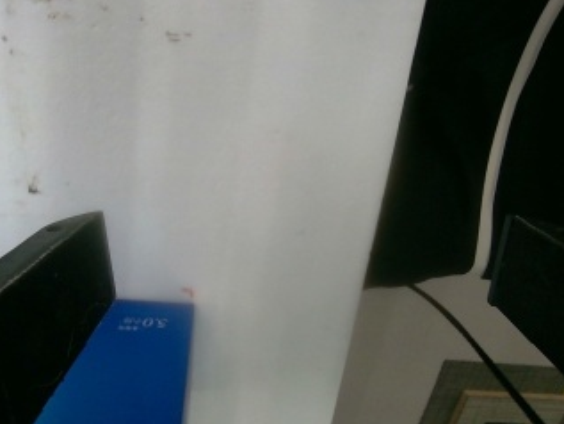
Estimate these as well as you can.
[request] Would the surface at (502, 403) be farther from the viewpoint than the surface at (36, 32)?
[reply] yes
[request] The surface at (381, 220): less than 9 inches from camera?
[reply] no
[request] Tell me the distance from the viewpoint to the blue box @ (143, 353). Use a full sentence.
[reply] The camera's distance to the blue box @ (143, 353) comes out to 9.8 inches.
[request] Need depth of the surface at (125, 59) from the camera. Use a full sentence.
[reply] Relative to the camera, the surface at (125, 59) sits at a depth of 9.6 inches.
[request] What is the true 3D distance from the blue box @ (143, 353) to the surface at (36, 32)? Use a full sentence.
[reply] The blue box @ (143, 353) and the surface at (36, 32) are 8.4 inches apart.
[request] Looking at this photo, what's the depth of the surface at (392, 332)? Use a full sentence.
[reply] The distance between the lens and the surface at (392, 332) is 45.0 inches.
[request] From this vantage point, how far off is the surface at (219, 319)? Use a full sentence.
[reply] Along the camera's viewing axis, the surface at (219, 319) is 12.7 inches out.
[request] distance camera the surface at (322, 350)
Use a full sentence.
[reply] The camera sees the surface at (322, 350) at a depth of 13.7 inches.
